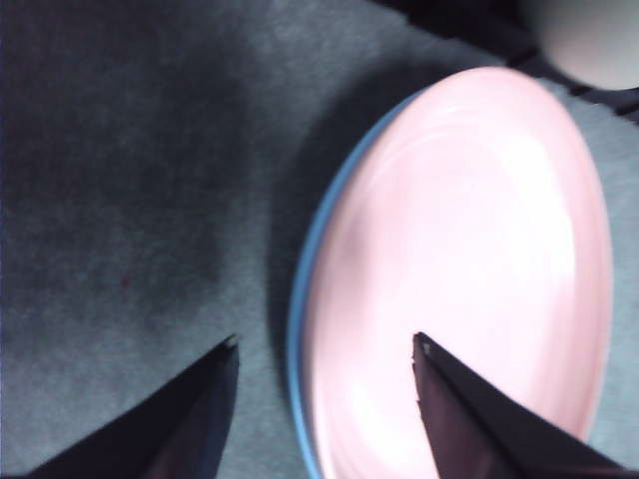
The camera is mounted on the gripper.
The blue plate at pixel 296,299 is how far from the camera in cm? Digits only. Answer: 13.7
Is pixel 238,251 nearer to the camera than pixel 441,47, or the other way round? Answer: pixel 238,251
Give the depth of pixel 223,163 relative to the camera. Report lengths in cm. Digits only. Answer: 15.2
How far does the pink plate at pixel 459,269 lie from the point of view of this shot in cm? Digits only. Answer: 21.0
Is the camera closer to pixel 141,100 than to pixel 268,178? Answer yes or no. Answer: Yes
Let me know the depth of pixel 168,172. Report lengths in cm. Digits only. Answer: 14.2
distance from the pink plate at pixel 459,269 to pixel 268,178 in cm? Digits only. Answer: 10.2
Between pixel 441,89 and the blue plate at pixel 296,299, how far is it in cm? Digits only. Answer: 9.6
